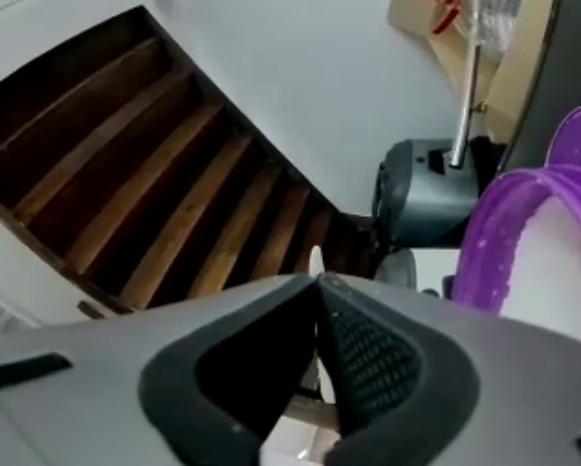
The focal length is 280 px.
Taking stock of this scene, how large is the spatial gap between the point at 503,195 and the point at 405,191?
107.0 cm

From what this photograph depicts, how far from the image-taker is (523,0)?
30.4 cm

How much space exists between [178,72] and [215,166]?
613 mm

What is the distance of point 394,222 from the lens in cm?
119.3

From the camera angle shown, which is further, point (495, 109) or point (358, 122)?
point (358, 122)

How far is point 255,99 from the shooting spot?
153.7 centimetres

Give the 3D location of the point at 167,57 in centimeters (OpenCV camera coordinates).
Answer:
(-77.4, -99.1, 137.2)

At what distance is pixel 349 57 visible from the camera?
1170 mm

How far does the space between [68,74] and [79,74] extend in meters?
0.061

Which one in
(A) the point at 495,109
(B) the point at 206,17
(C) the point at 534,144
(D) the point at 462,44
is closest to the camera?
(C) the point at 534,144

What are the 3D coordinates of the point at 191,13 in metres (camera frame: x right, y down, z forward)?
(-0.611, -1.193, 1.211)

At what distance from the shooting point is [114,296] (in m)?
1.186

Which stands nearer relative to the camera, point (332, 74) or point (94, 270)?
point (94, 270)

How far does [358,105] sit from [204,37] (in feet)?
3.259

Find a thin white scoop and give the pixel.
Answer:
[292, 457]

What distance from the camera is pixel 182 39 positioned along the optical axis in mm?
1345

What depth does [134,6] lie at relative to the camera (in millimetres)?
1023

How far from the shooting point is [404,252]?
2.980 feet
